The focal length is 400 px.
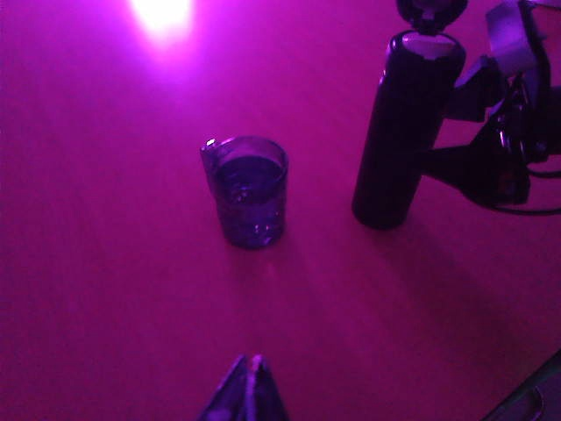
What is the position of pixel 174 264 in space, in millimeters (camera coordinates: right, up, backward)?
(-122, -57, -431)

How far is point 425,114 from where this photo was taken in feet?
1.130

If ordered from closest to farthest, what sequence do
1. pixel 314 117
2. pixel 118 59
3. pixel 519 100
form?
pixel 519 100 < pixel 314 117 < pixel 118 59

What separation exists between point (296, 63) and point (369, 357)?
20.67 inches

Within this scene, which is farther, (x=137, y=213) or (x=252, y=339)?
(x=137, y=213)

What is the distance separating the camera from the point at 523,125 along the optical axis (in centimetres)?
30.2

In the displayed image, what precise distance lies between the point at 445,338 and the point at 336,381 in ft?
0.377

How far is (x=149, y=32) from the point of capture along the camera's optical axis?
773 mm

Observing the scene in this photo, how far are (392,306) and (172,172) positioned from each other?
1.052 feet

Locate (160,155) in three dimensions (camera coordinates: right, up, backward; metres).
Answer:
(-0.174, 0.076, -0.545)

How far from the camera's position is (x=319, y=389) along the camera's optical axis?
34.8cm

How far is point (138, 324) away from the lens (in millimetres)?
386

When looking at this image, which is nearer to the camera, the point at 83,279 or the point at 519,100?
the point at 519,100

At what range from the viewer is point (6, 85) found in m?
0.651

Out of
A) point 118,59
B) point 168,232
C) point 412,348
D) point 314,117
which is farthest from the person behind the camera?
point 118,59

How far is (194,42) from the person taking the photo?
0.749 meters

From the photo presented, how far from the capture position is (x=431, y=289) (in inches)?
16.31

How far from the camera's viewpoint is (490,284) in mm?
419

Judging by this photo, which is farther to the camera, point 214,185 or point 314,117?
point 314,117

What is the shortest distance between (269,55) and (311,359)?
551 mm

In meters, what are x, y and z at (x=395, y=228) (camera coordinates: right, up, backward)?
(0.126, -0.020, -0.467)

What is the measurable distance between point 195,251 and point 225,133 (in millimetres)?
206

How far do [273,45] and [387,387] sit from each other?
62.1 centimetres
